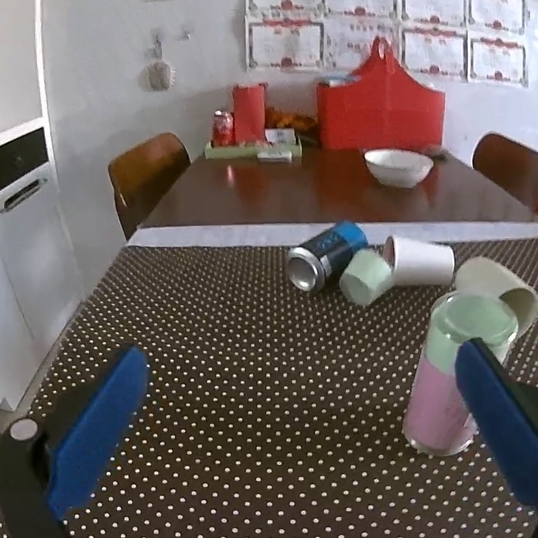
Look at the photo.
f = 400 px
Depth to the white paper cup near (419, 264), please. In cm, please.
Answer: 51.7
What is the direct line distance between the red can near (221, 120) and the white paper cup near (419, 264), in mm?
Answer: 945
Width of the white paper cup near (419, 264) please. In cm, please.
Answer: 5.9
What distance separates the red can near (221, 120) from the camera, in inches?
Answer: 49.6
